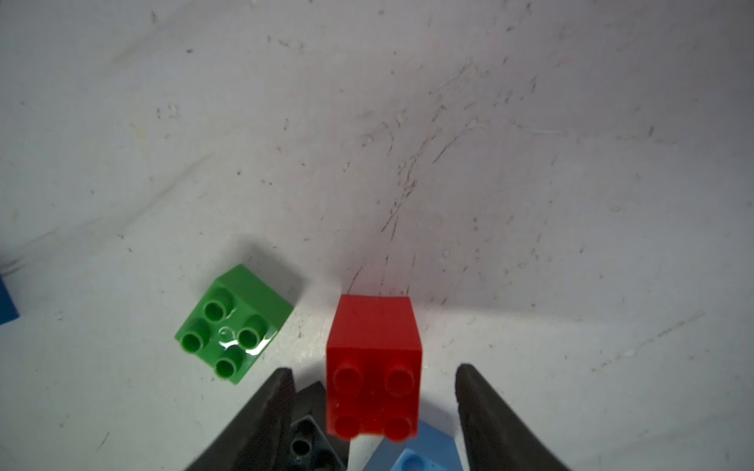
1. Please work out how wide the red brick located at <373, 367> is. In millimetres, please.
31 mm.
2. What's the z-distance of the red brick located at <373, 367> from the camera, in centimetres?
8.7 cm.
